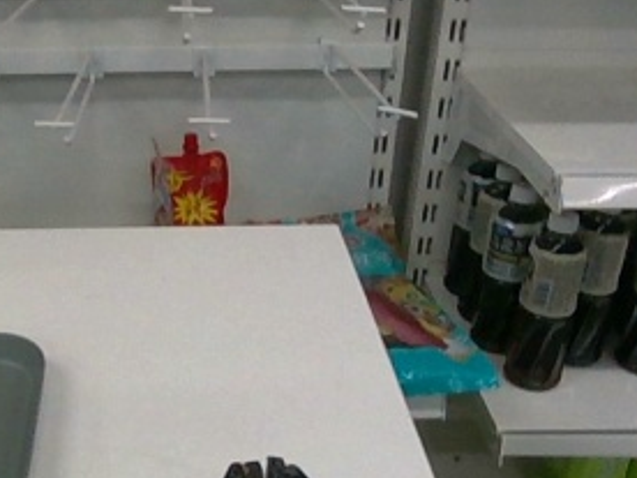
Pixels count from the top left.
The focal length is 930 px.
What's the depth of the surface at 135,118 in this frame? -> about 114.5 cm
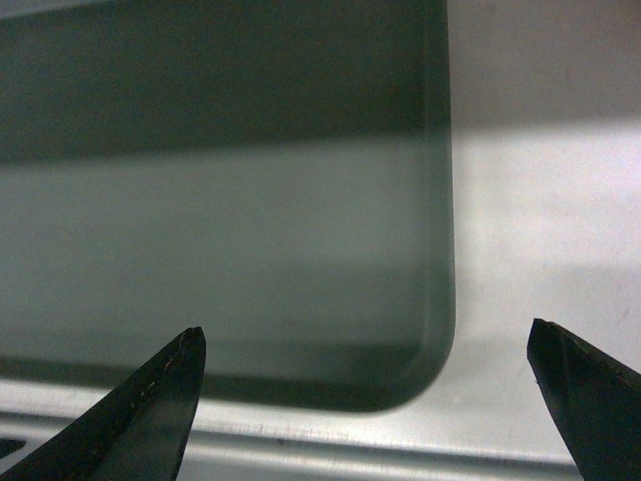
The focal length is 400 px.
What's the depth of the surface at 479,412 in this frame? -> about 14.3 cm
